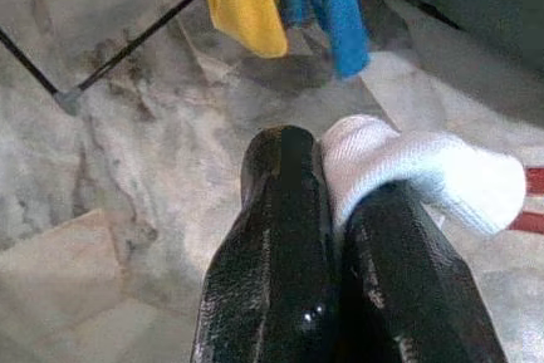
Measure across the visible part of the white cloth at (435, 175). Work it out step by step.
Physical span ~ 3.1 cm
Opposite edges: (324, 170), (525, 179)
Apparent span = sqrt((525 - 324)**2 + (179 - 170)**2) = 201 px
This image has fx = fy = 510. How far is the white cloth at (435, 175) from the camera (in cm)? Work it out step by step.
Distance from the camera = focal length * physical span / apparent span = 510 * 3.1 / 201 = 7.9 cm
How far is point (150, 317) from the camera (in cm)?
83.5
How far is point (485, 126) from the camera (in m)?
0.95
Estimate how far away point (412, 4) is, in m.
1.13
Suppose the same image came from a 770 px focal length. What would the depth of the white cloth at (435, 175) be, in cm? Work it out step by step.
Distance from the camera = focal length * physical span / apparent span = 770 * 3.1 / 201 = 11.9 cm
